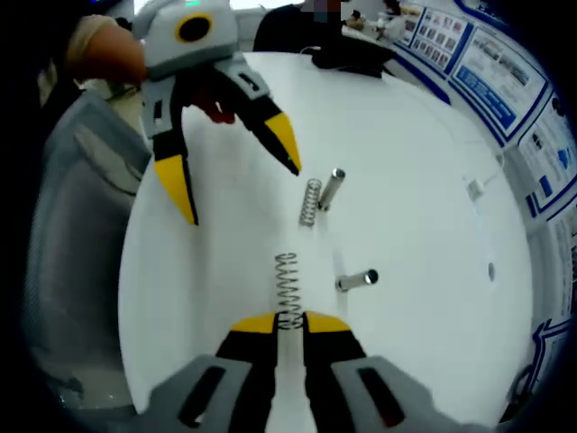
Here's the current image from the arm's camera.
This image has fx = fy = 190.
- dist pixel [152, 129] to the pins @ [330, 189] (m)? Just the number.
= 0.159
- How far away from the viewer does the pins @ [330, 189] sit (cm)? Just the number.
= 17.1
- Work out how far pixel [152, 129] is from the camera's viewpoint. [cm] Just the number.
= 9.8
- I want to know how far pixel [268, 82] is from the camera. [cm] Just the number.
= 31.6
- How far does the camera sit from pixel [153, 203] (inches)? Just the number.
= 7.3
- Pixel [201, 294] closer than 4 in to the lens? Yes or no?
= No
